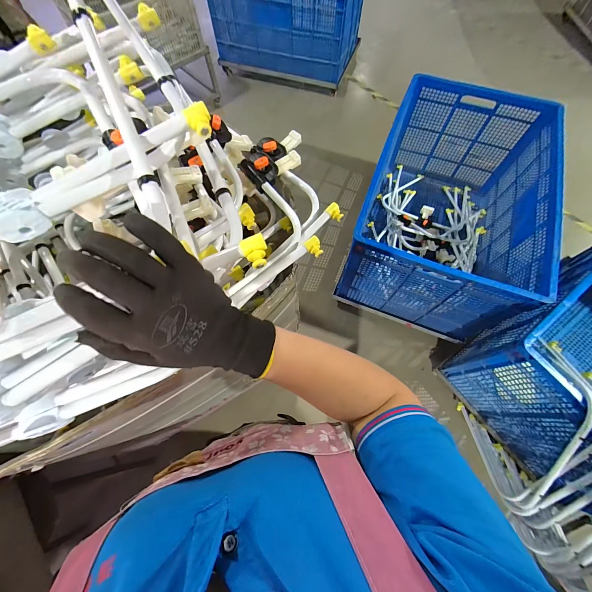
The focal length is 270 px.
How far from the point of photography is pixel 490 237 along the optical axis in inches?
58.00

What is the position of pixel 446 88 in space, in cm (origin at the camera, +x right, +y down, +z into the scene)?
(73.0, -100.3, 131.9)

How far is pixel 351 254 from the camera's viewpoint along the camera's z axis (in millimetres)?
1110

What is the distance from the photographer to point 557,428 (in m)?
0.94

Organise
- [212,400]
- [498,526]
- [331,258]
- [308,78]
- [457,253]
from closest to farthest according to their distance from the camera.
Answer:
1. [498,526]
2. [212,400]
3. [457,253]
4. [331,258]
5. [308,78]

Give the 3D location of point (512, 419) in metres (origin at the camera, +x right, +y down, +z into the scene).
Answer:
(0.895, 0.509, 1.126)

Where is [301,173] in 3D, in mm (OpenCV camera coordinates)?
(45, -1005, 2246)

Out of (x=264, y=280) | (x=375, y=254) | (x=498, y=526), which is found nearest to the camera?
(x=498, y=526)

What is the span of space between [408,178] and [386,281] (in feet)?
3.32

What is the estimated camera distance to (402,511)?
20.3 centimetres

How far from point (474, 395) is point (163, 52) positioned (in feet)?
9.14

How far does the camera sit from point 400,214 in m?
1.57

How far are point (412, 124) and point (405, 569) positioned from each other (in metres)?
1.89

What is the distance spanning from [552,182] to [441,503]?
53.19 inches

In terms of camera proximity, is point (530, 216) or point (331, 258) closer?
point (530, 216)

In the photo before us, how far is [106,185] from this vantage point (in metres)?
0.30

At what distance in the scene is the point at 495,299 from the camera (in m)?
0.98

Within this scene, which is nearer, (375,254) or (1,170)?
(1,170)

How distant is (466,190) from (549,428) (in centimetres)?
139.5

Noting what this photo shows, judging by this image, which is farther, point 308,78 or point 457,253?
point 308,78

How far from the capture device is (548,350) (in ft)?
3.21

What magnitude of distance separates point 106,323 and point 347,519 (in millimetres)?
222

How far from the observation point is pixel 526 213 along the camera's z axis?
117.5 centimetres
